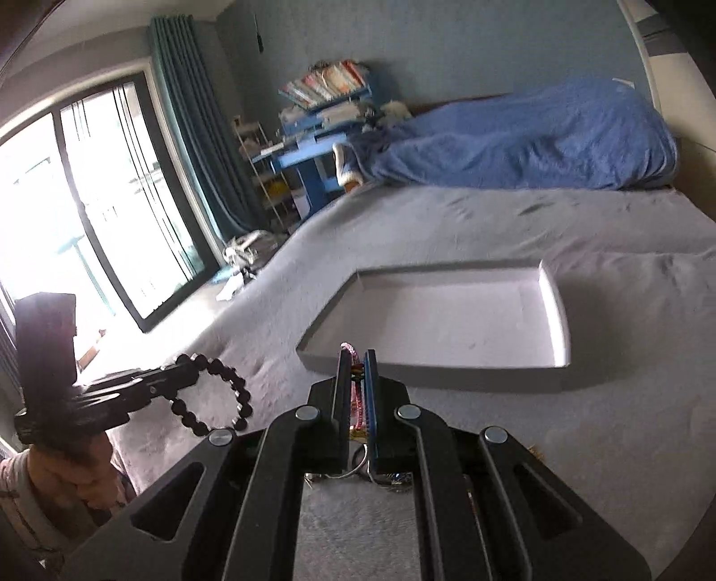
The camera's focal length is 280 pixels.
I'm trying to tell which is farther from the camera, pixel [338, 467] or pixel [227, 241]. pixel [227, 241]
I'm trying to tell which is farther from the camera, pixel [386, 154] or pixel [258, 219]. pixel [258, 219]
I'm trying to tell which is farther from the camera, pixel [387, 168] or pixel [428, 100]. pixel [428, 100]
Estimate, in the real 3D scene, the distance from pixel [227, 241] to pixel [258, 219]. around 13.4 inches
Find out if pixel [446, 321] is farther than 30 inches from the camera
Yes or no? no
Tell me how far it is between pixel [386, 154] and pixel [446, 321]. around 35.4 inches
